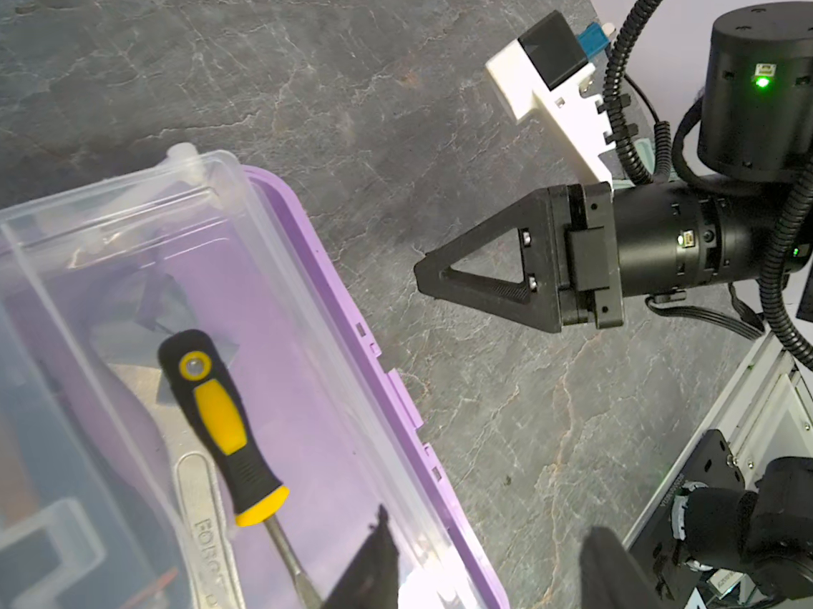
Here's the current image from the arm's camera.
the black-and-yellow-handled screwdriver left/right of gripper:
left
forward gap from the fingertips along the gripper's pointing direction to the black-and-yellow-handled screwdriver (inches):
2.9
